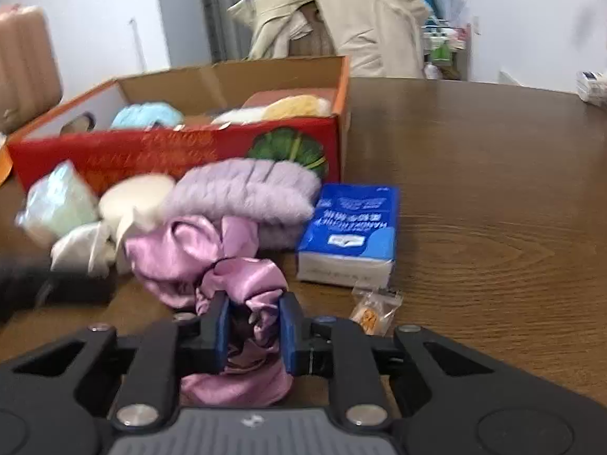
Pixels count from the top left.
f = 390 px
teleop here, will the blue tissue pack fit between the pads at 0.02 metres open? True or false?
false
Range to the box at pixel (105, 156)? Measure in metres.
0.304 metres
